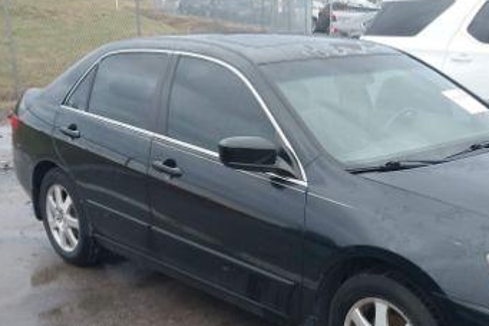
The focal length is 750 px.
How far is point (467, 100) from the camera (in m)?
4.53
